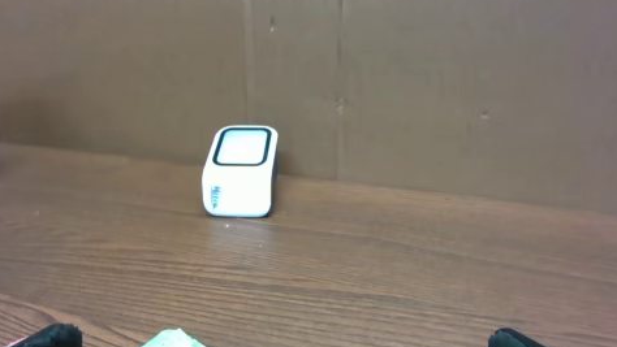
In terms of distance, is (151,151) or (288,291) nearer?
(288,291)

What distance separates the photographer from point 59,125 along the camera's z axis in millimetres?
823

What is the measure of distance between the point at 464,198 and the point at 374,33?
10.12 inches

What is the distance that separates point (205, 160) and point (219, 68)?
16.6cm

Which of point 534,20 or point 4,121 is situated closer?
point 534,20

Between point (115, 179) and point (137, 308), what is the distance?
1.127 feet

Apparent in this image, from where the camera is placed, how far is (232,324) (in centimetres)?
36.1

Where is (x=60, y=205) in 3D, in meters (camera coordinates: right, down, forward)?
(-0.352, 0.046, 0.577)

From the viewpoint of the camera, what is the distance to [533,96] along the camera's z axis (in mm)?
537

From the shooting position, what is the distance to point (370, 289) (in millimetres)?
410

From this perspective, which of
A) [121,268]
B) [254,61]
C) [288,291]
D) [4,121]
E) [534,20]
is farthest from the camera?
[4,121]

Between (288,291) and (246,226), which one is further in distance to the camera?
(246,226)

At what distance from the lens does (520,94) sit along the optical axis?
541 millimetres

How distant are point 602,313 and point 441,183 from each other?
0.268m

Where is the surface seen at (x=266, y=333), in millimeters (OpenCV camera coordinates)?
(-36, 136, 351)

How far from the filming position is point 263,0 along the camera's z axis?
0.599 metres

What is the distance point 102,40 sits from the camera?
0.714 metres

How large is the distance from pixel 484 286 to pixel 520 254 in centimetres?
8.4

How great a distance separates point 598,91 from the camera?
1.686ft

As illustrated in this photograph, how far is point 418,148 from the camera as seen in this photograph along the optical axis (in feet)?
1.988

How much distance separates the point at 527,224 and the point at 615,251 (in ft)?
0.296

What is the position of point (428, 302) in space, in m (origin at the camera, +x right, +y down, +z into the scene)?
(0.111, 0.120, 0.392)

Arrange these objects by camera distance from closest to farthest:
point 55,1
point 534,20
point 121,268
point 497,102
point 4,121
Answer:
point 121,268
point 534,20
point 497,102
point 55,1
point 4,121
